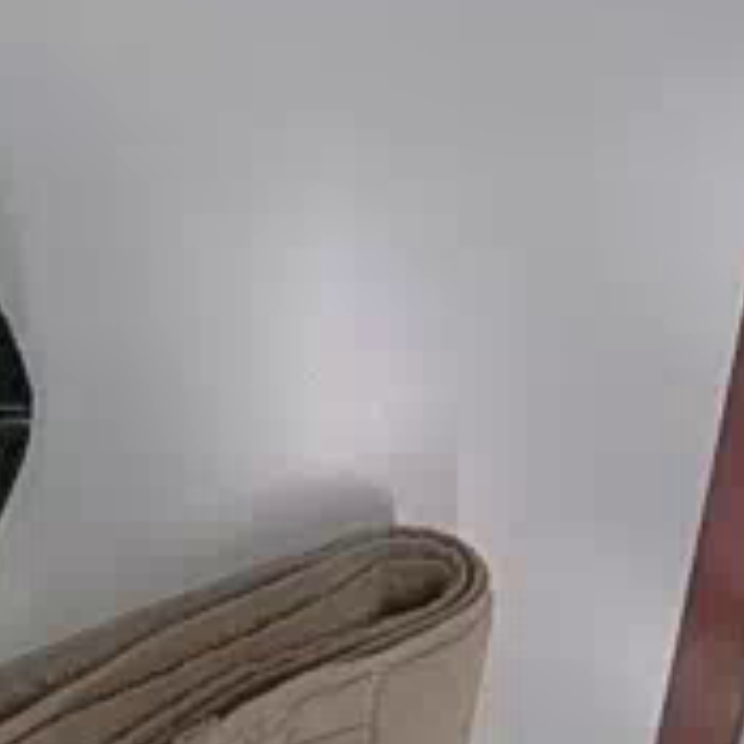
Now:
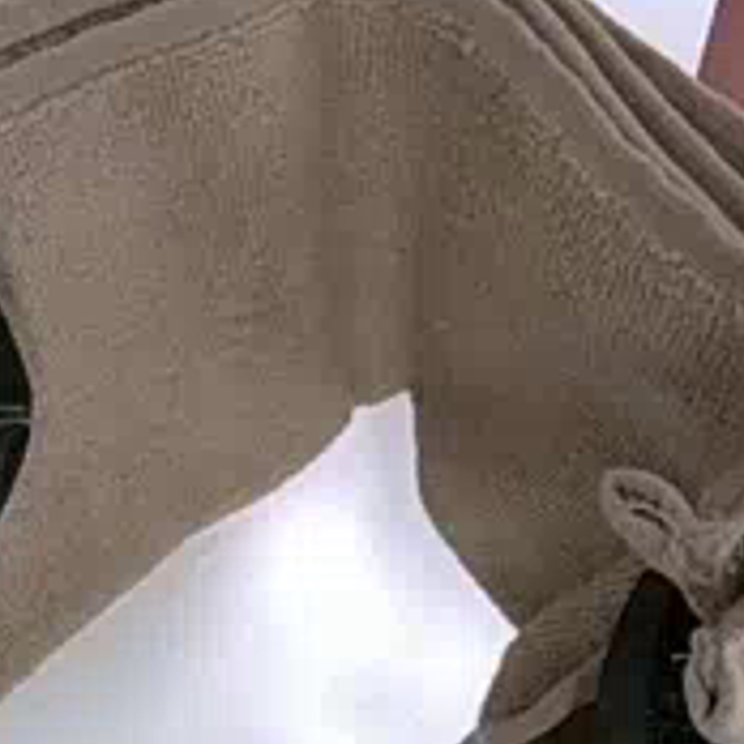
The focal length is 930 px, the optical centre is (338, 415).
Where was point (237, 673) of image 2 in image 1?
out of view
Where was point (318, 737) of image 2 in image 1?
out of view
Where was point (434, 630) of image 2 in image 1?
out of view
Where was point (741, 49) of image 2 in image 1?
out of view
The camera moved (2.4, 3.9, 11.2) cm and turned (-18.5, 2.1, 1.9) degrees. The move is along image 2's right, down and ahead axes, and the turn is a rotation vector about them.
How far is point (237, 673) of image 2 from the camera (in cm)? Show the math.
In image 1: out of view, so can't triangulate
Depth by eye ≈ 43.4 cm
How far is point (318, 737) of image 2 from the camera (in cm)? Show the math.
In image 1: out of view, so can't triangulate
Depth by eye ≈ 54.8 cm
